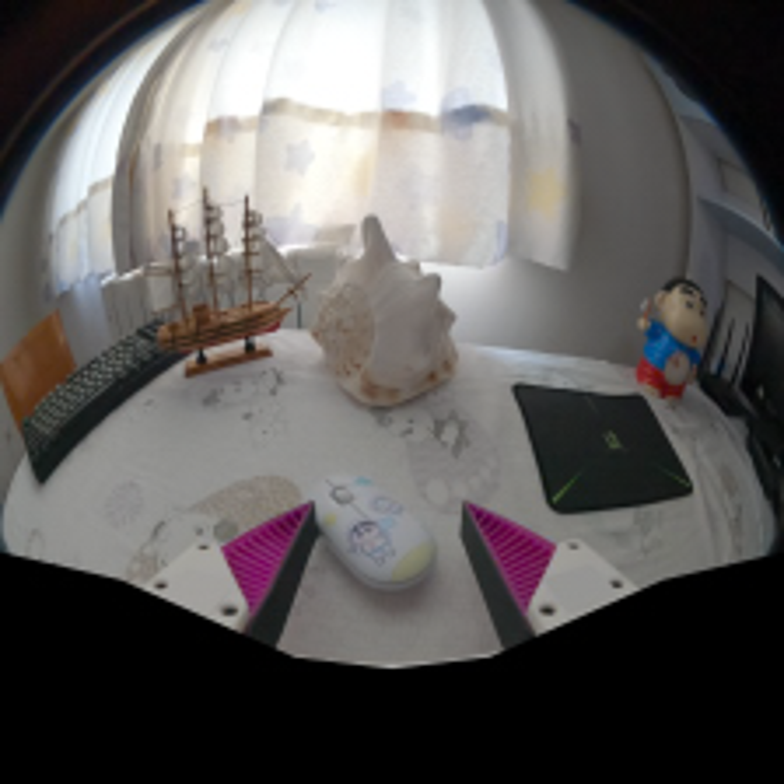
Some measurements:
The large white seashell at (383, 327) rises 15.7 centimeters from the table.
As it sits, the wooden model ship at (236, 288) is 19.8 centimeters tall.
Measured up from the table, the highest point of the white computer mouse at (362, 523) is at 2.6 centimeters.
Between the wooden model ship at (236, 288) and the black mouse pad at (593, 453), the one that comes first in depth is the black mouse pad.
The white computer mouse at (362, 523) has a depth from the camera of 18.5 centimeters.
